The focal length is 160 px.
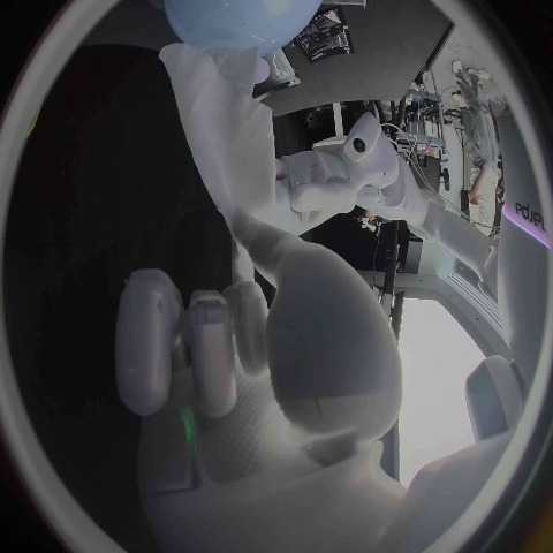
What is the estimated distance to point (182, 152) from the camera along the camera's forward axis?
515mm

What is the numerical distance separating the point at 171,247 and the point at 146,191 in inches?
7.70

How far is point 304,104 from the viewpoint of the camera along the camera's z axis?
1.612 ft

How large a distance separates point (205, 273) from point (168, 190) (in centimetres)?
34.1

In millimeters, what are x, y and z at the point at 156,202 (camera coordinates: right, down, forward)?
(-431, -221, 453)

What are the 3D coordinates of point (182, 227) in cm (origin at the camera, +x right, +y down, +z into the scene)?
(-37.5, -16.4, 57.1)

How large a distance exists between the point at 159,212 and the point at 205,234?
242 mm

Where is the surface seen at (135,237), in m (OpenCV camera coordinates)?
(-0.467, -0.106, 0.398)

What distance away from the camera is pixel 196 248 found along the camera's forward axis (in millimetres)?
643

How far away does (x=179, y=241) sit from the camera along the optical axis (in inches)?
22.07

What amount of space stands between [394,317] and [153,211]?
0.897 meters

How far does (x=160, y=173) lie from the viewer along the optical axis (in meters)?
0.448

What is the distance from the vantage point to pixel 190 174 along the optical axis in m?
0.574

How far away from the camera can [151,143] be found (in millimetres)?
383

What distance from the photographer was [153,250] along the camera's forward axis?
46.5 centimetres

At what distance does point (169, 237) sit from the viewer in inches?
20.61

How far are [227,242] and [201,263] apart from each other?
19.0cm

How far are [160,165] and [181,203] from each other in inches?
6.09
